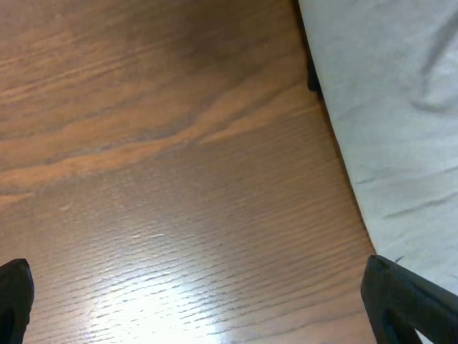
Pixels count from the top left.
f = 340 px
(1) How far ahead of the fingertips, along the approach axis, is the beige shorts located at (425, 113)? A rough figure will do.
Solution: About 15cm along the axis.
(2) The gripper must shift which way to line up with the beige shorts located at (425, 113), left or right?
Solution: Hmm, right.
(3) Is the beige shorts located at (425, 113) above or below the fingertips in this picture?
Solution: The beige shorts located at (425, 113) appears above the fingertips in the picture.
